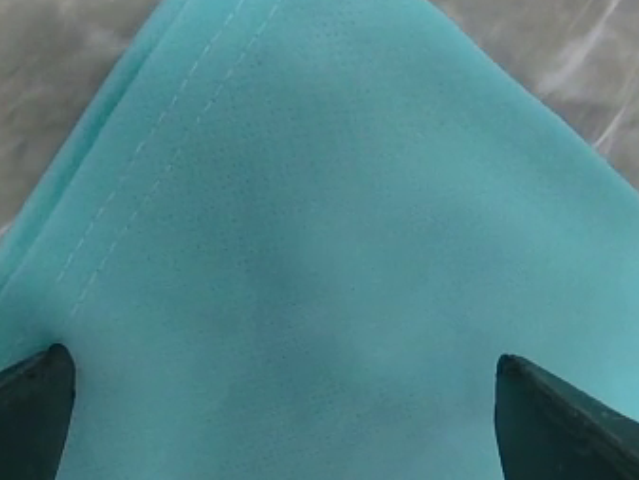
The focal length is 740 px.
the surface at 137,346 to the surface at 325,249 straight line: 4.4 cm
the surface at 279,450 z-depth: 16.8 cm
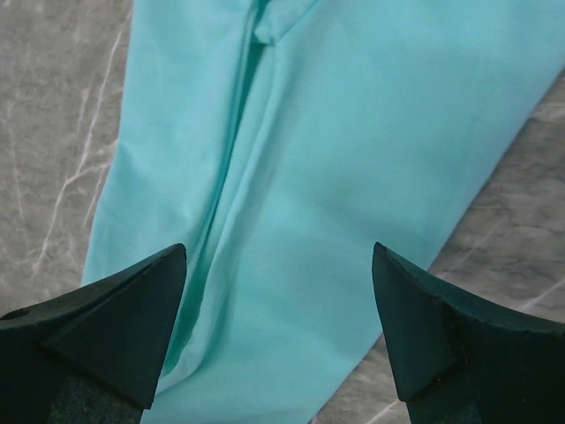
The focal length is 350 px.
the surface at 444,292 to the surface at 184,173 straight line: 17.7 cm
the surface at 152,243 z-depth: 23.0 cm
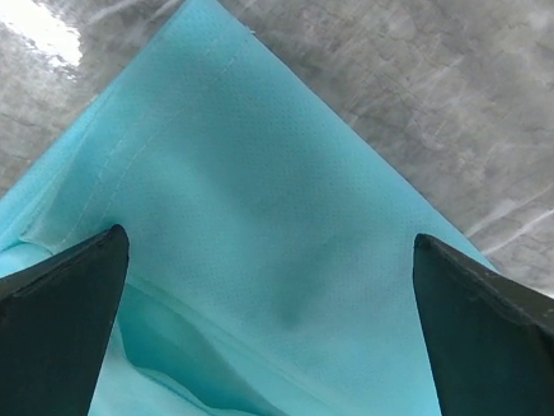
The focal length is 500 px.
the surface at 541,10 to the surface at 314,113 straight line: 7.6 cm
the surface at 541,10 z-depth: 14.6 cm
